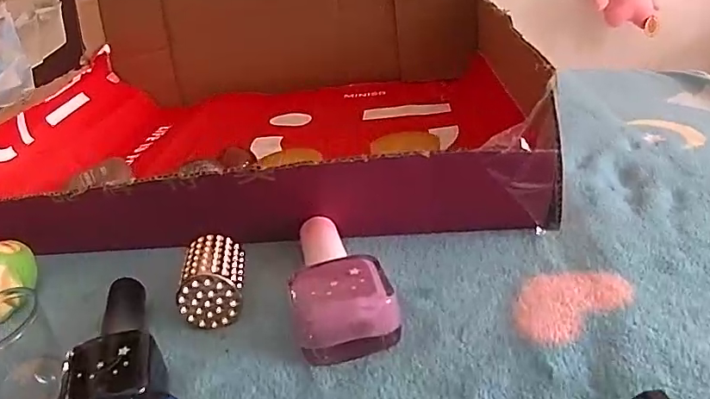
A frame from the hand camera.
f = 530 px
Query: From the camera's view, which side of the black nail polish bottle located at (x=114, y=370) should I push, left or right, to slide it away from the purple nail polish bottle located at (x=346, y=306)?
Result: right
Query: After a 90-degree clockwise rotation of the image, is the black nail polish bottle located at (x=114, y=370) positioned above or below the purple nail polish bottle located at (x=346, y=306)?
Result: above
